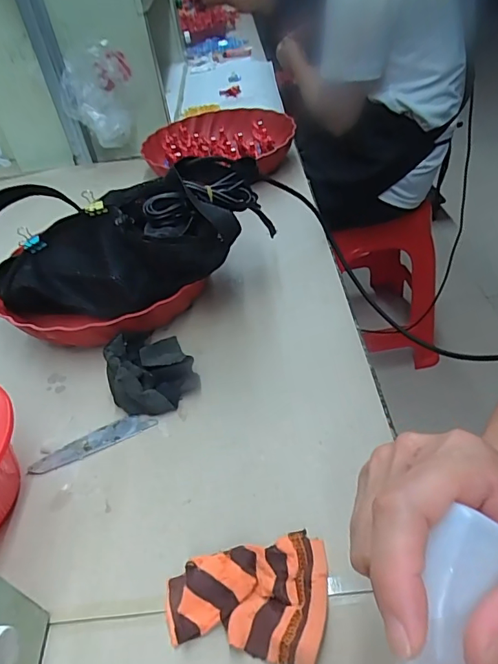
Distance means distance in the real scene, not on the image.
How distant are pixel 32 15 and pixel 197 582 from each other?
2.636ft

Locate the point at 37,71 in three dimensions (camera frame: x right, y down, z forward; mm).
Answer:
(-341, -420, 766)

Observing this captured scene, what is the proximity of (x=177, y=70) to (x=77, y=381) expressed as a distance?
3.775ft

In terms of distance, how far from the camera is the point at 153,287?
18.74 inches

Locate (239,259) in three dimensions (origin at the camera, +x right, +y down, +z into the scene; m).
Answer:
(-0.011, -0.085, 0.555)

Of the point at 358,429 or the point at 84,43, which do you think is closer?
the point at 358,429

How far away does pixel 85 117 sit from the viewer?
779 mm

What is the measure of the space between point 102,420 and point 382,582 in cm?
31.4

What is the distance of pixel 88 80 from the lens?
768 mm

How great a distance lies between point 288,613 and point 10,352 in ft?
1.25

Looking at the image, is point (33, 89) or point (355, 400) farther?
point (33, 89)

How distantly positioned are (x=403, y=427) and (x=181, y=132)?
1.00m

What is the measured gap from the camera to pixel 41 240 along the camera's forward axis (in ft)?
1.65

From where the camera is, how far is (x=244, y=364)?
1.489ft

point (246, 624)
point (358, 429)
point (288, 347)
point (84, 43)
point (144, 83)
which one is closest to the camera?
point (246, 624)

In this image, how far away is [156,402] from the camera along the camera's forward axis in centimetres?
41.7

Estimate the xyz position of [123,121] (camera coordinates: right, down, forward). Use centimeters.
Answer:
(-20.7, -34.6, 78.3)

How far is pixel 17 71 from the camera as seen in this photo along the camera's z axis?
2.545ft

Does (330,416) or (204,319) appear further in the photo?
(204,319)

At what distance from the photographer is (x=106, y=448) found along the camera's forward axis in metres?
0.40

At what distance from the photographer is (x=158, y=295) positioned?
481 mm

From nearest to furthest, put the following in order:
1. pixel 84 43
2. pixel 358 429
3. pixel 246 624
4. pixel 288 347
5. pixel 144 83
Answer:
pixel 246 624 < pixel 358 429 < pixel 288 347 < pixel 84 43 < pixel 144 83

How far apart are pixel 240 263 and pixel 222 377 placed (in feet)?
0.54
